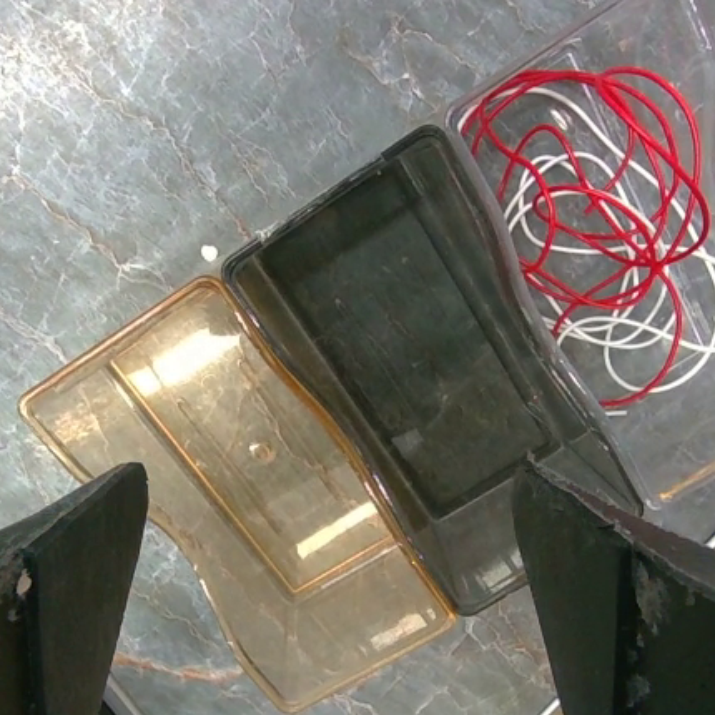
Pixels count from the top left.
(1) Suppose the amber tray @ (x=231, y=474) and a cup placed at the exact middle of the image trade positions. Which way does the cup travel, left or right?
Solution: Left.
(2) If the image were cropped to keep only x >= width / 2, would the part of the amber tray @ (x=231, y=474) be cut out?
Solution: Yes.
